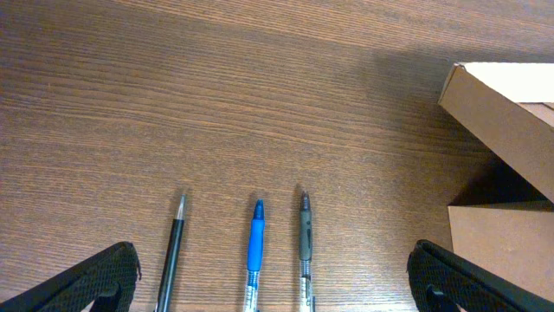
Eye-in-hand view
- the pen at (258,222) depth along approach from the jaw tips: 11 centimeters.
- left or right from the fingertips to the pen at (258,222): Left.
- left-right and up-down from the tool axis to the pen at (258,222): Left by 2 centimeters, down by 8 centimeters.
